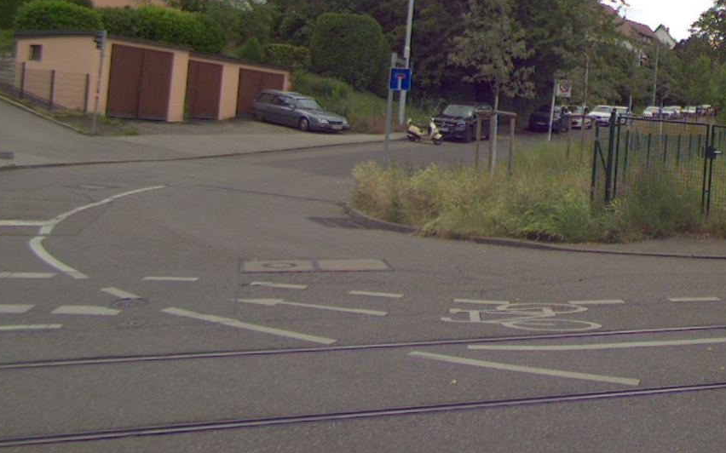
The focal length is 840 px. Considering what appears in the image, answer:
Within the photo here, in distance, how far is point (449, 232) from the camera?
12.2 meters

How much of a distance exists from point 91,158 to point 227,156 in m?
3.86

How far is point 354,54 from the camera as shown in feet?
136

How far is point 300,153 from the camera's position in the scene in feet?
82.9

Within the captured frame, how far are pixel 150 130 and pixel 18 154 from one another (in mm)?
8483

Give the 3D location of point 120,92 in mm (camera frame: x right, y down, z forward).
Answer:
(-8630, -4737, 32125)

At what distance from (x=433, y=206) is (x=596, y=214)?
8.83 ft

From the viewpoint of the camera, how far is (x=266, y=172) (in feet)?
65.1

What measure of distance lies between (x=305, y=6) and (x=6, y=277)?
4633 centimetres

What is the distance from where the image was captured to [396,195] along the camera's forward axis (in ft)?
45.0

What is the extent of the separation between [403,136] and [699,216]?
21.9m

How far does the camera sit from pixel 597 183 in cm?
1322

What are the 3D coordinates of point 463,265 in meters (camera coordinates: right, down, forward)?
(1.09, 0.40, 9.00)

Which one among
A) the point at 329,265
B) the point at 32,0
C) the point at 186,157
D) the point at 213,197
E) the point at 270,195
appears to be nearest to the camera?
the point at 329,265

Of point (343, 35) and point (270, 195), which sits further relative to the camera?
point (343, 35)

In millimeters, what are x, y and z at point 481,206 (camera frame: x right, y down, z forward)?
(1754, -268, 12419)

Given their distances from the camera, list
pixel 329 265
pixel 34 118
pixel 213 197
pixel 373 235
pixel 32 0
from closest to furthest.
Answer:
pixel 329 265 → pixel 373 235 → pixel 213 197 → pixel 34 118 → pixel 32 0

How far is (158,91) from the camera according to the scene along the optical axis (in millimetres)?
33089

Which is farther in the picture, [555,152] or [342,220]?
[555,152]

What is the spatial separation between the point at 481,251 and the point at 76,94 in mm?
25298

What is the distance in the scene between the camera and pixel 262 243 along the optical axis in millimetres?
10248

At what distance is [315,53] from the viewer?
42.2 metres

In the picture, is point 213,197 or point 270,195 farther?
point 270,195
